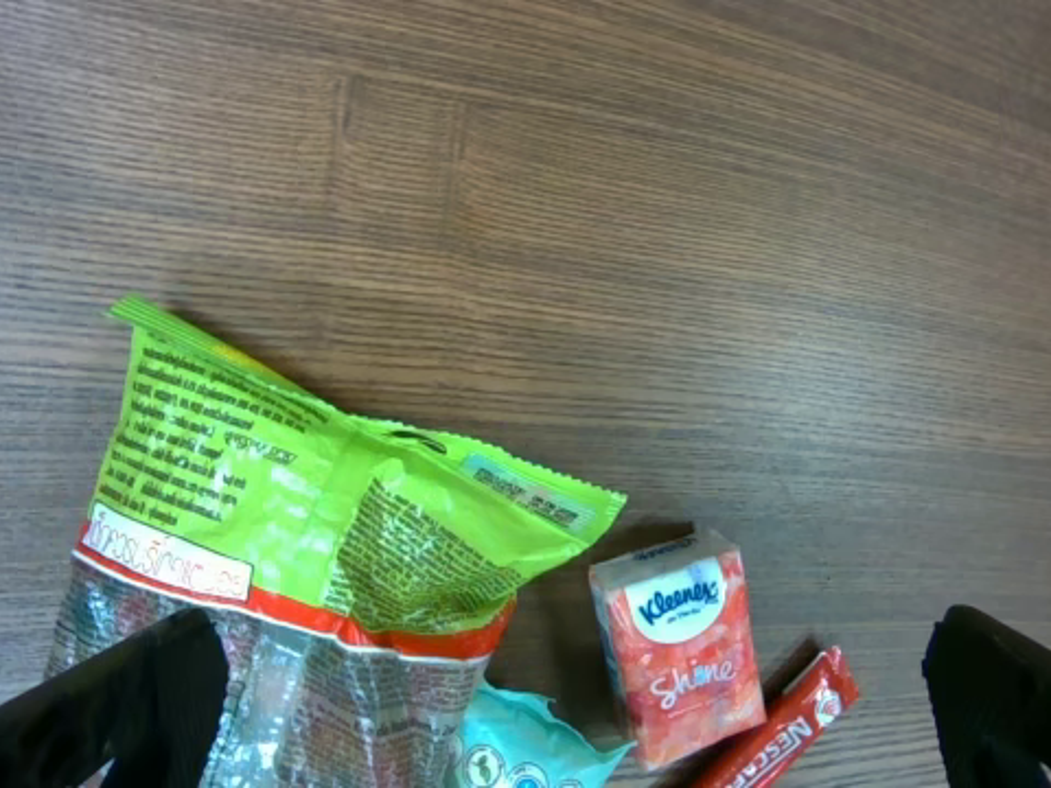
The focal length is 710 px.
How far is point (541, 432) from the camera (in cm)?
25.0
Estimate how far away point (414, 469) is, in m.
0.195
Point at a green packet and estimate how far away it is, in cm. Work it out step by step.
Pixel: (307, 515)
Edge pixels: (278, 623), (363, 416)
Size in pixels = √((363 − 278)² + (623 − 416)²) = 224 px
Physical size ≈ 5.8 cm
Depth = focal length × physical size ÷ size in pixels = 710 × 5.8 ÷ 224 = 18.4 cm
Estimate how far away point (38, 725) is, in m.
0.065
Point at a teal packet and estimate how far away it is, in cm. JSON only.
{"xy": [526, 751], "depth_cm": 23.1}
